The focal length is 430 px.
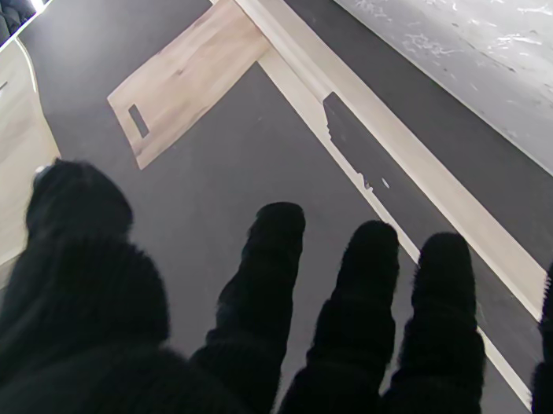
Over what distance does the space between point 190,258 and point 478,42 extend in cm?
45.3

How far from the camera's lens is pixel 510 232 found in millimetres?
415

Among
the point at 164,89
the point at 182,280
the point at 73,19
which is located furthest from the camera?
the point at 73,19

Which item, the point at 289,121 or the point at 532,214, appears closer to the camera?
the point at 532,214

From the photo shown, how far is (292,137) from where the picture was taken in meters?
0.613

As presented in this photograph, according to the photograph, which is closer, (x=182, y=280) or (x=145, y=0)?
(x=182, y=280)

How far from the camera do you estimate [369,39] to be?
499 millimetres

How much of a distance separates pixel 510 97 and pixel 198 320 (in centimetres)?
45.2

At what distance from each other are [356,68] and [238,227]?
0.857 feet

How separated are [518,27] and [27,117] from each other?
862 mm

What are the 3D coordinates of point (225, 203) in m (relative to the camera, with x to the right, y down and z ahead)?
(-0.073, -0.006, 0.624)

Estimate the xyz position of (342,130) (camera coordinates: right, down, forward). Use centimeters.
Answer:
(8.9, -10.3, 56.9)

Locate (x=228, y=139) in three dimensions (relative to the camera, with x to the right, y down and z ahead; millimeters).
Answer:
(-73, -105, 659)

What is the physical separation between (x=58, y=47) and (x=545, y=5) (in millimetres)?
940

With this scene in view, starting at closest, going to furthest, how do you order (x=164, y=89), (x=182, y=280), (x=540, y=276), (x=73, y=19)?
1. (x=540, y=276)
2. (x=182, y=280)
3. (x=164, y=89)
4. (x=73, y=19)

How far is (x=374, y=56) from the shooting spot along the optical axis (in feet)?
1.636

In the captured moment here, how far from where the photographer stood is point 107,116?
2.554ft

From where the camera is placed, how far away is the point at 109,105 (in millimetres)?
786

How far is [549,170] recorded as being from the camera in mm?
371

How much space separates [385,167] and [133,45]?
0.566m

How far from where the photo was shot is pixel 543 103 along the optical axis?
304 mm

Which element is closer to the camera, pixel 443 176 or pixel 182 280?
pixel 443 176

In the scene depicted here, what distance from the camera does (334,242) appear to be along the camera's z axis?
0.539 m
